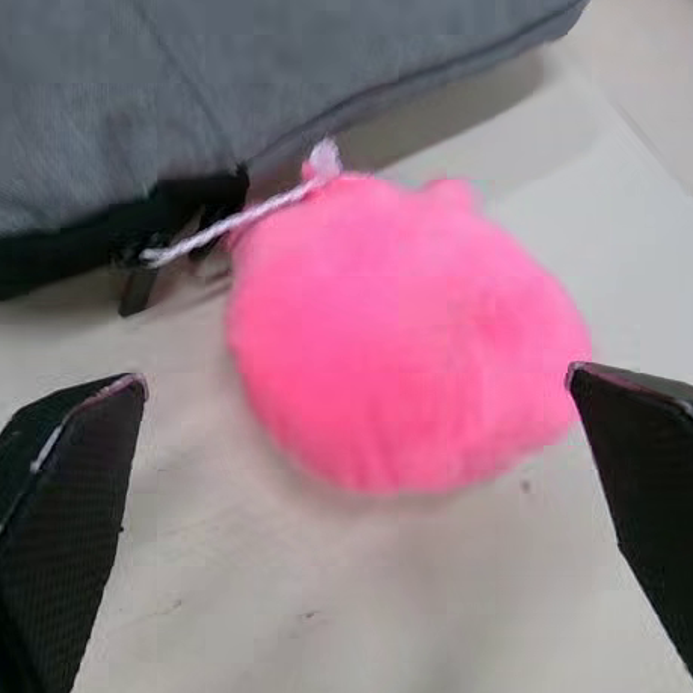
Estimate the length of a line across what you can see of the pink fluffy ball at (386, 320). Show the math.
Real size ~ 8.4 cm
Opposite edges: (293, 188), (494, 472)
Apparent size = sqrt((494 - 293)**2 + (472 - 188)**2) = 348 px
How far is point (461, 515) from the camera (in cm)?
15.5
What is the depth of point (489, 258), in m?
0.148
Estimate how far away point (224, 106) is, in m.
0.148
